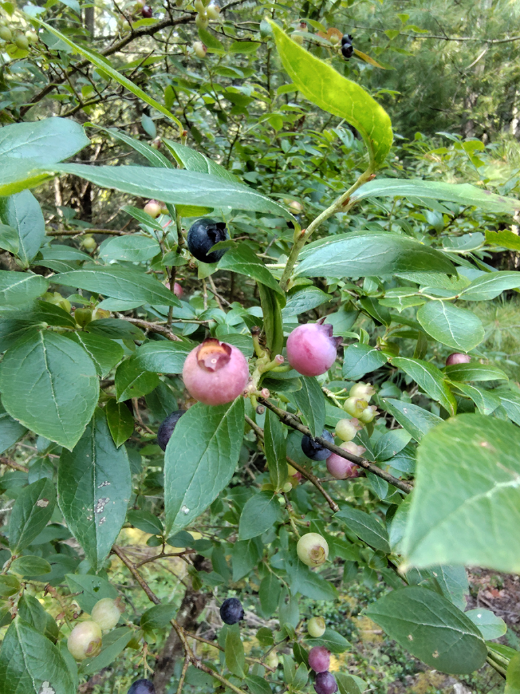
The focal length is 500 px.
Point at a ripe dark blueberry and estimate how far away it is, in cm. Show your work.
Pixel: (206, 239)
Edges: (201, 261), (211, 219)
Size in the image = sqrt((211 - 201)^2 + (261 - 219)^2) = 43 px
True size: about 1.1 cm
Distance from the camera = focal length * true size / size in the image = 500 * 1.1 / 43 = 12.8 cm
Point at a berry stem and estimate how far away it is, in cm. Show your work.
Pixel: (316, 222)
Edges: (280, 286), (370, 164)
Size in the image = sqrt((370 - 280)^2 + (286 - 164)^2) = 152 px
True size: about 2.6 cm
Distance from the camera = focal length * true size / size in the image = 500 * 2.6 / 152 = 8.6 cm
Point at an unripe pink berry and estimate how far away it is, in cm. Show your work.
Pixel: (214, 372)
Edges: (182, 371), (248, 373)
Size in the image = sqrt((248 - 182)^2 + (373 - 371)^2) = 66 px
True size: about 1.0 cm
Distance from the camera = focal length * true size / size in the image = 500 * 1.0 / 66 = 7.6 cm
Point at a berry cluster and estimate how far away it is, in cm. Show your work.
Pixel: (94, 629)
Edges: (73, 657), (118, 598)
Size in the image = sqrt((118 - 73)^2 + (657 - 598)^2) = 74 px
True size: about 1.9 cm
Distance from the camera = focal length * true size / size in the image = 500 * 1.9 / 74 = 12.8 cm
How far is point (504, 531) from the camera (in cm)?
4.4
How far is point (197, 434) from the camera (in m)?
0.084
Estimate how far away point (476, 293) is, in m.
0.134
